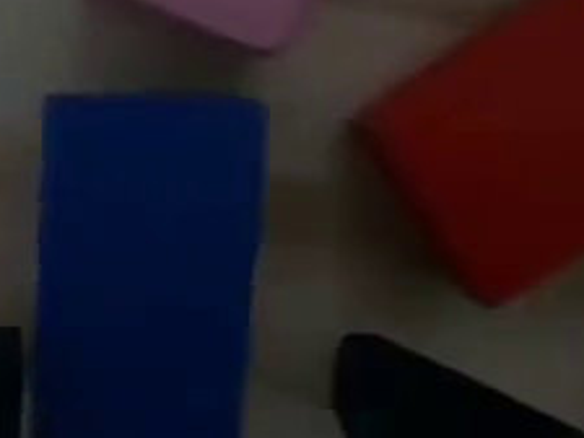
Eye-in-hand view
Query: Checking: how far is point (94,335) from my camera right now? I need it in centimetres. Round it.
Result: approximately 9 cm
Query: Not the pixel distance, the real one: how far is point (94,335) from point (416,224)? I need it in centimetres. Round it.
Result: approximately 5 cm
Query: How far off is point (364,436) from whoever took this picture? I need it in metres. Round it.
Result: approximately 0.10 m
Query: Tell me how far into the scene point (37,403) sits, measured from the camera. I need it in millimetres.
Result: approximately 90 mm
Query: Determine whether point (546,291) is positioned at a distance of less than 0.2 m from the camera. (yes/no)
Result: yes
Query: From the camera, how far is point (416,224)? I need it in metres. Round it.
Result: approximately 0.11 m
